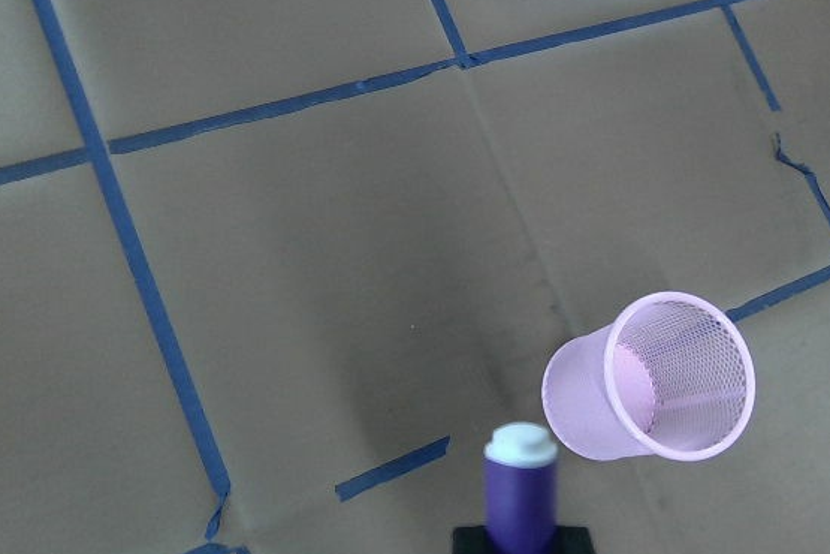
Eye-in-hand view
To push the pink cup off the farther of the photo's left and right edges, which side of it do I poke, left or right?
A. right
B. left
A
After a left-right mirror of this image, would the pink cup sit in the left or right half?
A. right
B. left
B
